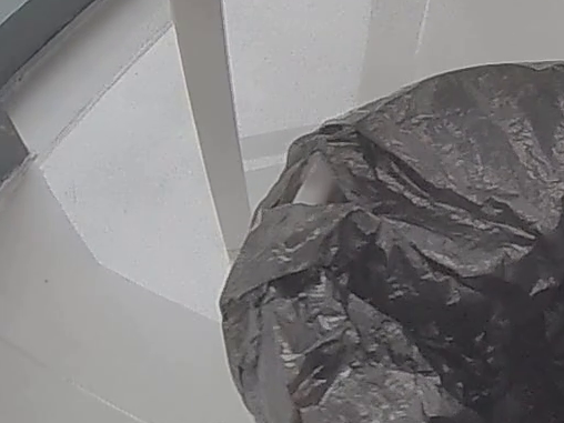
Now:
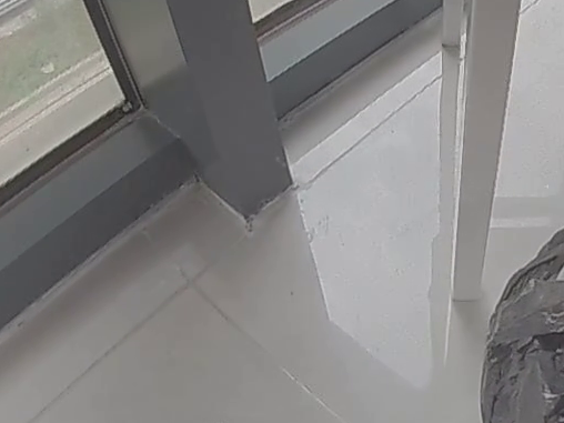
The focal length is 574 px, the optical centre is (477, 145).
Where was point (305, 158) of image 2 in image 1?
[41, 122]
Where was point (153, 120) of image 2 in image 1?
out of view
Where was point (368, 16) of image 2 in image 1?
out of view
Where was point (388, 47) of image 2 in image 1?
out of view
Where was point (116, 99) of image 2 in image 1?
out of view
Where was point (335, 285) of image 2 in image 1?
[96, 261]
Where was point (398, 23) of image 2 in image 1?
out of view
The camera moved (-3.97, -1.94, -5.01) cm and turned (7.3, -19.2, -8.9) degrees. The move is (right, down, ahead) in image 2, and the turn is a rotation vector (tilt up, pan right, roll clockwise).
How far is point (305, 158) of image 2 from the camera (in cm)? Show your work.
Match in image 1: (41, 122)
Lens distortion: too large to triangulate
Depth by eye ≈ 61.3 cm
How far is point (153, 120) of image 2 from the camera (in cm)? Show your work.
Match in image 1: out of view, so can't triangulate
Depth by eye ≈ 55.0 cm
